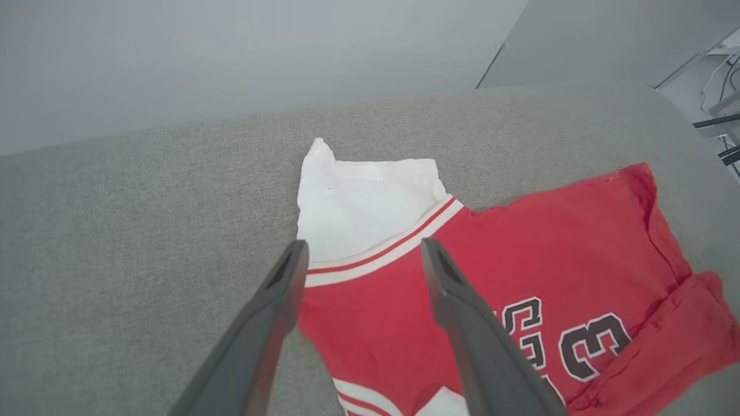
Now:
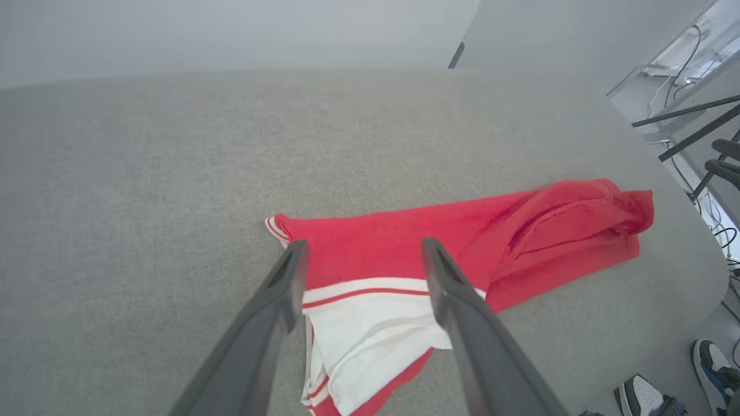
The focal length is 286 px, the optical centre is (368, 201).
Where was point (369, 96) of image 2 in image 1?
[391, 155]
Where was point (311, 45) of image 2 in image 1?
[319, 75]
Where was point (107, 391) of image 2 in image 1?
out of view
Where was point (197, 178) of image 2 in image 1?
[170, 308]
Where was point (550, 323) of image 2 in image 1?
out of view
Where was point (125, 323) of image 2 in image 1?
out of view
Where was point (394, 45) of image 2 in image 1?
[417, 68]
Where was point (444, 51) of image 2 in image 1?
[476, 70]
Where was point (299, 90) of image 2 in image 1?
[303, 154]
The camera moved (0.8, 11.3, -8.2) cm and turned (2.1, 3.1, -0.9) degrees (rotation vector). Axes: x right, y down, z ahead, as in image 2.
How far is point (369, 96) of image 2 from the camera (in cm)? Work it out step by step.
Match in image 1: (391, 155)
Lens distortion: small
Without the rotation = (391, 155) rotated by (-2.1, -3.1, 0.9) degrees = (376, 166)
Parallax in y = 166 - 96 = 70 px
Pixels from centre = 166 - 201 = -35 px
Depth = (focal length · move down - pixels from centre · move ahead) / parallax = (286 · 11.3 - (-35) · (-8.2)) / 70 = (3231.8 - 287) / 70 = 2944.8 / 70 = 42.1 cm
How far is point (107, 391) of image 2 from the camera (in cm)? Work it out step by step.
Match in image 1: out of view, so can't triangulate
Estimated depth ≈ 19.6 cm
